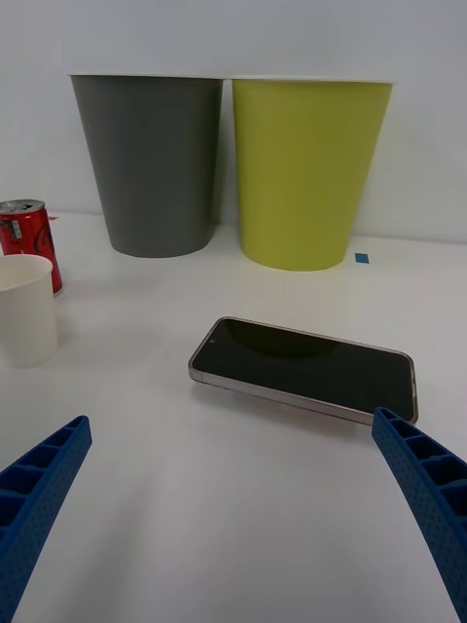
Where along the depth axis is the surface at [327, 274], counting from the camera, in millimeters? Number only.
520
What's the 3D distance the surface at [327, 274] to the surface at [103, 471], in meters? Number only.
0.379
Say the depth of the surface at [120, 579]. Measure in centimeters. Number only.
19.4
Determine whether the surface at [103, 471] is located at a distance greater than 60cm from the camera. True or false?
false
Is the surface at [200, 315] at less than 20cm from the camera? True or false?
false
